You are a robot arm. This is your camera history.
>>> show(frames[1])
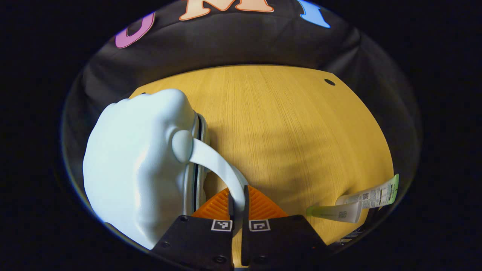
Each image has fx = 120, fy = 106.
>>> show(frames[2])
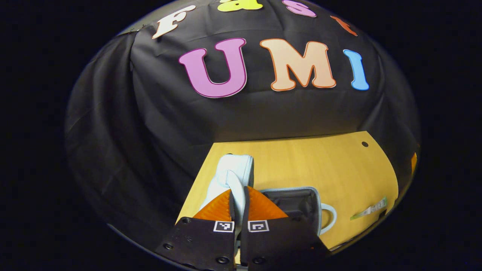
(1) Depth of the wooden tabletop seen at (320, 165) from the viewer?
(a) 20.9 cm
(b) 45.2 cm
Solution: b
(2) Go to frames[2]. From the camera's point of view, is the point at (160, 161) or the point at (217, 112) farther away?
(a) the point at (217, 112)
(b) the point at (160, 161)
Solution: b
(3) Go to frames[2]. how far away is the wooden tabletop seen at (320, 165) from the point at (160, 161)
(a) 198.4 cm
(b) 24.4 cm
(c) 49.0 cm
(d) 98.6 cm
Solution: d
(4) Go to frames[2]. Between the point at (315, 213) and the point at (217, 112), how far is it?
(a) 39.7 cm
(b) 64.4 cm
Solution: b
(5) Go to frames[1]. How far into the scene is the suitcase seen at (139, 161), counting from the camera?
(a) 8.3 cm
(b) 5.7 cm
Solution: a
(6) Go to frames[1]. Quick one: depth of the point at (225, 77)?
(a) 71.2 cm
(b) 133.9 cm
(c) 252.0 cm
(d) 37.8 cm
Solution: d
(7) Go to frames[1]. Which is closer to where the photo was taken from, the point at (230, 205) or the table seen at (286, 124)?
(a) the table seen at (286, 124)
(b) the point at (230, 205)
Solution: b
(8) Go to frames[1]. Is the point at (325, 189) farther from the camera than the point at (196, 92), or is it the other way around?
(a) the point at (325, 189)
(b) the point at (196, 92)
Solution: b
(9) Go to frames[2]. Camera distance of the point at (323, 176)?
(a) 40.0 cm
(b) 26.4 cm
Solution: a
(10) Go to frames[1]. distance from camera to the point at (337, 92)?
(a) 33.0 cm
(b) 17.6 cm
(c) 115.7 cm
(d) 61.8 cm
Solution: a
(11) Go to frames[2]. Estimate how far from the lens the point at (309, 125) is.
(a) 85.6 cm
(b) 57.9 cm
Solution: b
